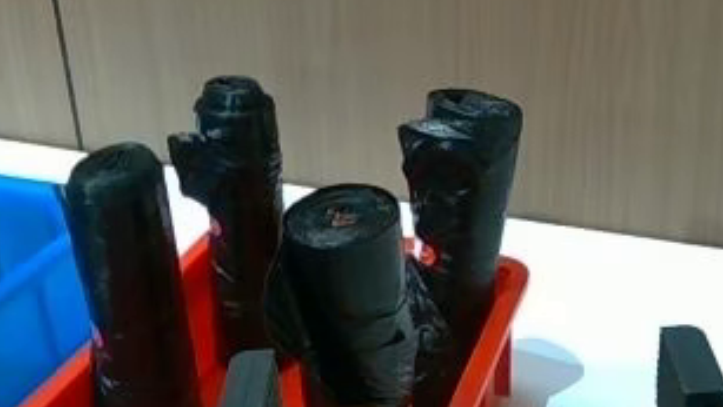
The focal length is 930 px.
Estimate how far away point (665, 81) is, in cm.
59.1
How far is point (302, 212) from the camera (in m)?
0.343
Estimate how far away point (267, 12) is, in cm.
66.1
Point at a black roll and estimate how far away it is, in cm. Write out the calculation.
Position in the image: (147, 398)
Opposite edges: (90, 312), (183, 297)
Span in pixels = √((183 − 90)² + (312 − 297)²) = 94 px
Real span ≈ 3.7 cm
Depth = focal length × real span ÷ span in pixels = 930 × 3.7 ÷ 94 = 36.6 cm
